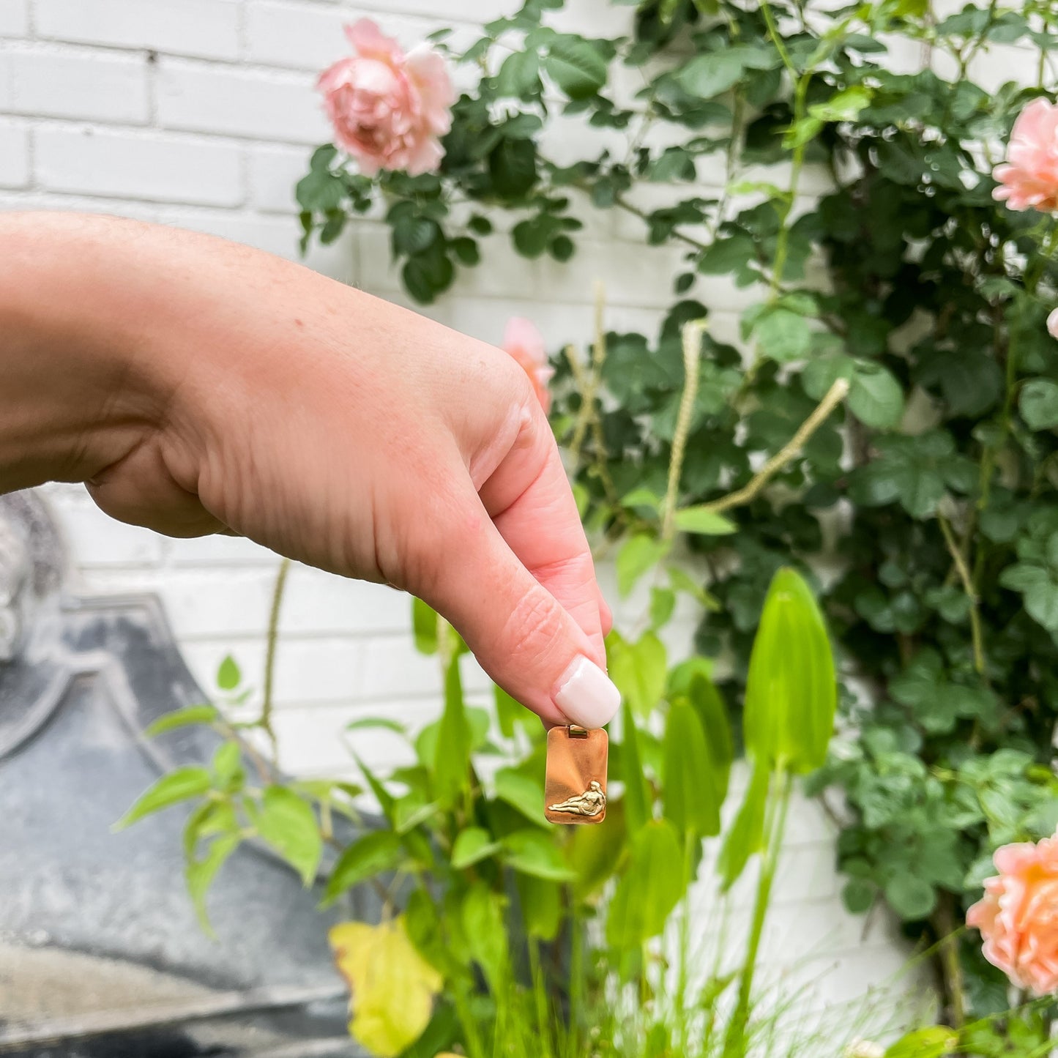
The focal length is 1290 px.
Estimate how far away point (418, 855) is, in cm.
107.0
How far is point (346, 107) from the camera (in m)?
1.085
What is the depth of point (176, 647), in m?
1.186
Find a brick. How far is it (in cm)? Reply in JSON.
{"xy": [140, 166], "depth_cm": 116.7}
